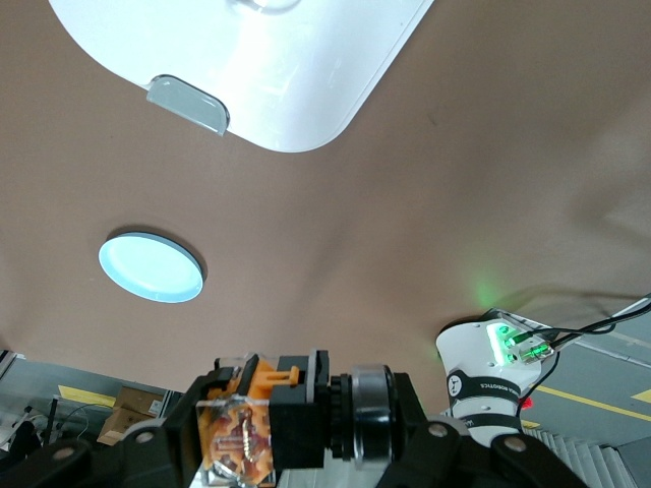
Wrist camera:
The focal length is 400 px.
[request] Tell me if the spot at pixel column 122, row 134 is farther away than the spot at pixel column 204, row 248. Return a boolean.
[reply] False
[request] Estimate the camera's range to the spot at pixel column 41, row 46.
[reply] Depth: 45.4 cm.
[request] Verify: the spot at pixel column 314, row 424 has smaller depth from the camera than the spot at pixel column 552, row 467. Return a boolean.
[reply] False
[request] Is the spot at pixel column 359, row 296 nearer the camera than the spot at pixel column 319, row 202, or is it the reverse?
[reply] I'd say the spot at pixel column 319, row 202.
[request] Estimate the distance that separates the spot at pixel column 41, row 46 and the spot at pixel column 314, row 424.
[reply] About 54.9 cm.
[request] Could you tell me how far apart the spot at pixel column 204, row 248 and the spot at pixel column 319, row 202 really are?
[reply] Looks like 23.8 cm.
